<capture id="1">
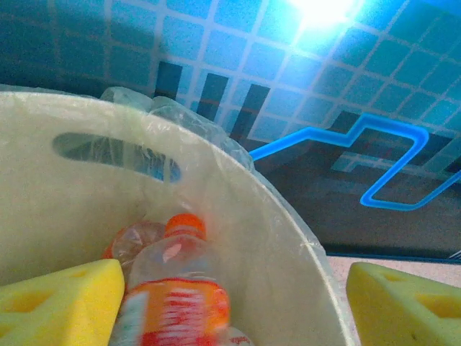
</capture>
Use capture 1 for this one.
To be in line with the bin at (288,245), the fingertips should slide 3 centimeters to the right.
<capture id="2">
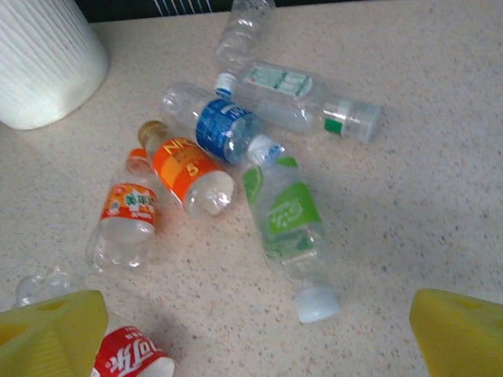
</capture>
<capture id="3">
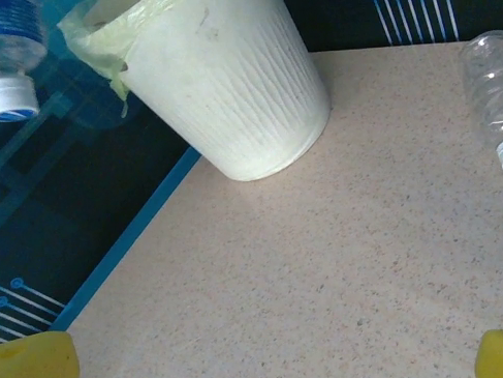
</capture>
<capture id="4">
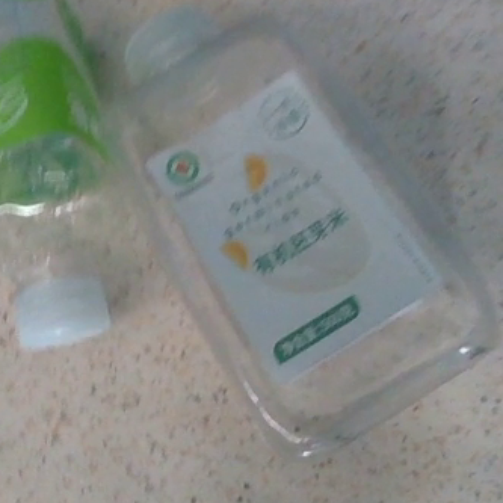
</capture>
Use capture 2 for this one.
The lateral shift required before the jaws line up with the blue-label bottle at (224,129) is 3 centimeters to the left.
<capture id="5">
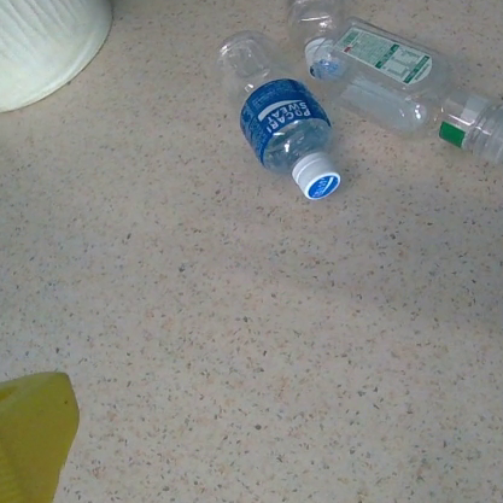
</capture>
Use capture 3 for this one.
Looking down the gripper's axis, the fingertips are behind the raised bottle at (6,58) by 24 centimeters.
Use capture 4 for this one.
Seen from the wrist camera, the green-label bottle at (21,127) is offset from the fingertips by 8 centimeters to the left.
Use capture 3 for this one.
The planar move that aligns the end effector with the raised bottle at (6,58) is 20 centimeters to the left and 4 centimeters up.
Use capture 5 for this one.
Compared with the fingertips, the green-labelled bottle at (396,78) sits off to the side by 7 centimeters to the right.
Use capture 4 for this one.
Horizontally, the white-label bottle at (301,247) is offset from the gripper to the right.
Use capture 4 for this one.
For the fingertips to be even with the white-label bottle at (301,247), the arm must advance 10 centimeters.
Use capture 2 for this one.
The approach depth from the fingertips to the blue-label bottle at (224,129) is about 25 centimeters.
